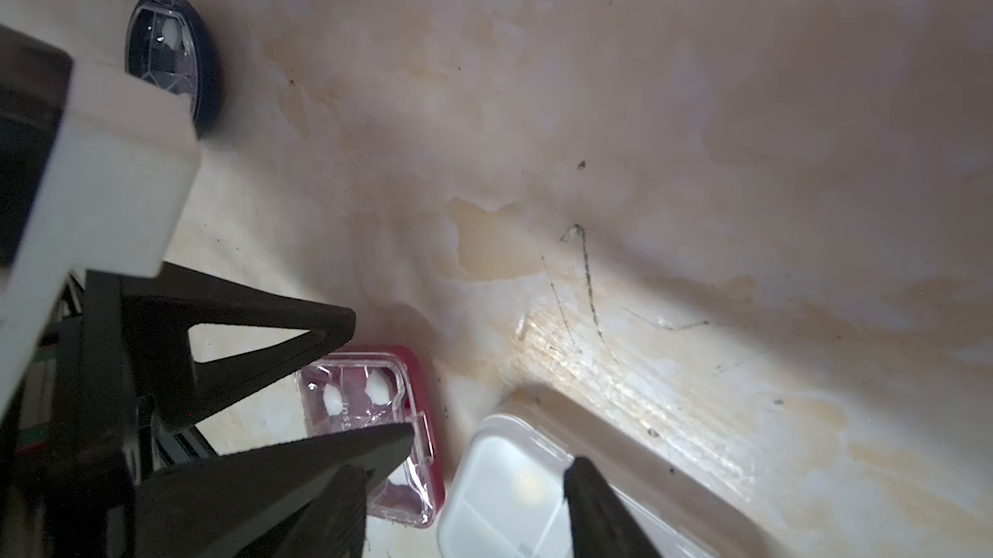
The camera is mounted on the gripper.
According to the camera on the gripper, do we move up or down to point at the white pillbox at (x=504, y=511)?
In image space, the end effector points at the white pillbox at (x=504, y=511) after moving down.

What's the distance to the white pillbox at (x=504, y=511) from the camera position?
The distance from the camera to the white pillbox at (x=504, y=511) is 0.152 m.

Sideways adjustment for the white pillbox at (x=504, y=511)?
Seen from the wrist camera, the white pillbox at (x=504, y=511) is offset from the fingertips by 0.012 m right.

